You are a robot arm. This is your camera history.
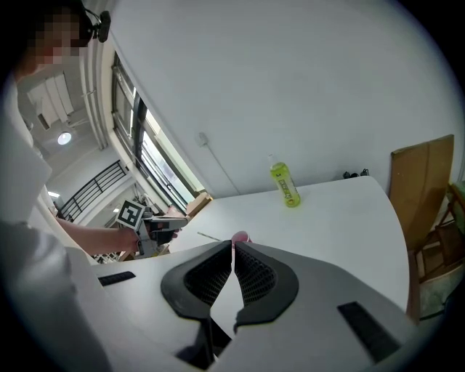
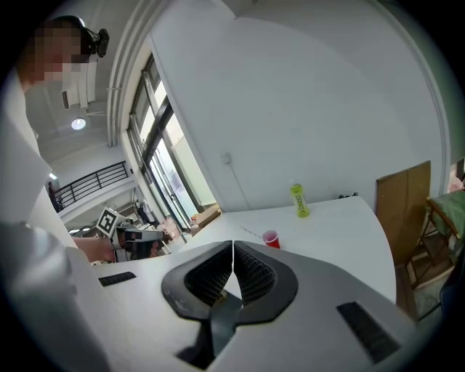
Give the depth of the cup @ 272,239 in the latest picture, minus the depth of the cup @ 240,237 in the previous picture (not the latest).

8.0 cm

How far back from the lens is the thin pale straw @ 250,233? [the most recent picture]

61.5 cm

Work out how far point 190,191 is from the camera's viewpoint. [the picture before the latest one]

189.2 cm

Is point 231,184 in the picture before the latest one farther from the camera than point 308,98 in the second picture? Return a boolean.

true

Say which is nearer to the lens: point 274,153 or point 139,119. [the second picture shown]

point 274,153

